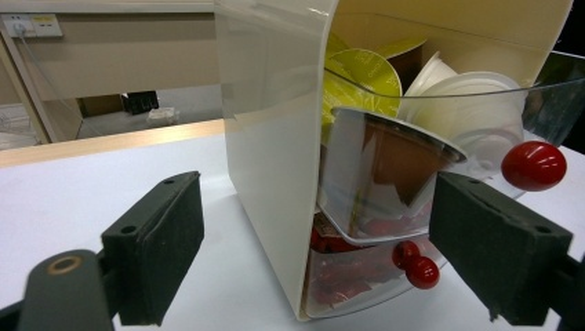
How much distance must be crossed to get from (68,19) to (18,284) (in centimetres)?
141.6

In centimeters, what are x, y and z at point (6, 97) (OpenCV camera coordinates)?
(-124.6, -29.8, 129.5)

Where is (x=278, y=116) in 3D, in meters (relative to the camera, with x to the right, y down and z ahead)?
(-0.006, -0.020, 0.124)

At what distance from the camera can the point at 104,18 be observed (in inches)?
49.41

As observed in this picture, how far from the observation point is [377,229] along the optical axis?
0.424 feet

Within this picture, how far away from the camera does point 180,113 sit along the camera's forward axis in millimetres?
2005

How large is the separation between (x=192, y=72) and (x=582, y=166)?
151.2 centimetres

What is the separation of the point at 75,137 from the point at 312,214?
1986 millimetres

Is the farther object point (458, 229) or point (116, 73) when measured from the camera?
point (116, 73)

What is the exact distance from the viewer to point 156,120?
1862 millimetres

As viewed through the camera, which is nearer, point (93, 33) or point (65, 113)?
point (93, 33)

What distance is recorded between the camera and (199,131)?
436mm

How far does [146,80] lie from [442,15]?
154.1cm

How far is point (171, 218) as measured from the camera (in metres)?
0.077

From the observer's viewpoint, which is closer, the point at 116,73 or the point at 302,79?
the point at 302,79

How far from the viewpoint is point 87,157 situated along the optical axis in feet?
1.130

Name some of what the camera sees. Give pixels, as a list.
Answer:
- large red knob [533,166]

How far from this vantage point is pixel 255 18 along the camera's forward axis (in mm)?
139
